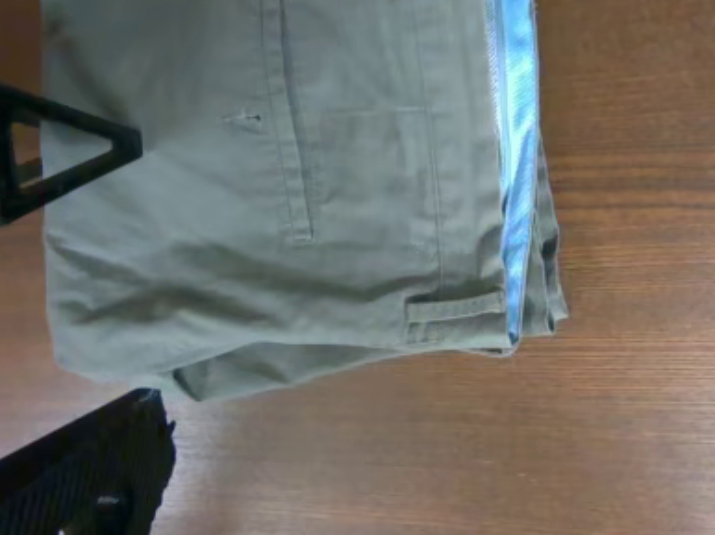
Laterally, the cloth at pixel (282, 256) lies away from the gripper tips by 3.7 inches left.
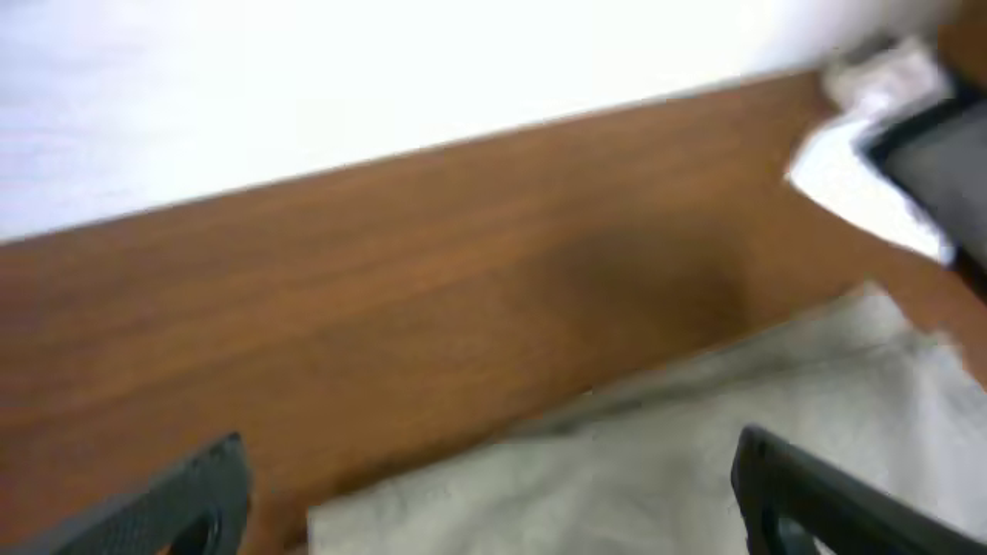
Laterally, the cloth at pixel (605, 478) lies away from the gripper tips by 3.0 inches right.
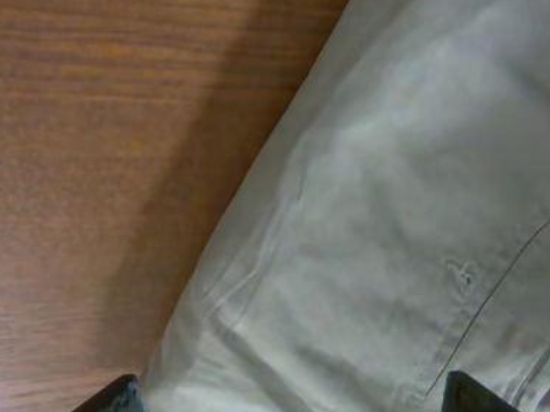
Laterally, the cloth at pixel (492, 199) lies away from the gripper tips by 4.3 inches right.
